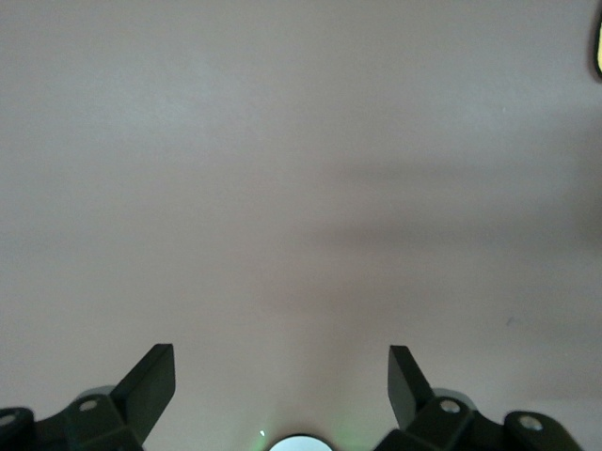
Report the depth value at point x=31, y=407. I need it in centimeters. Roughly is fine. About 69 cm
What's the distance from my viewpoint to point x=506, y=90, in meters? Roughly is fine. About 0.57 m
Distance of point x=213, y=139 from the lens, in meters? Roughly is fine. About 0.58 m
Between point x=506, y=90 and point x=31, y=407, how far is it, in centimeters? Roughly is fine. About 102 cm
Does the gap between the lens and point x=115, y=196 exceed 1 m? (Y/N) N
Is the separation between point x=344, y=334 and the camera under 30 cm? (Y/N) N
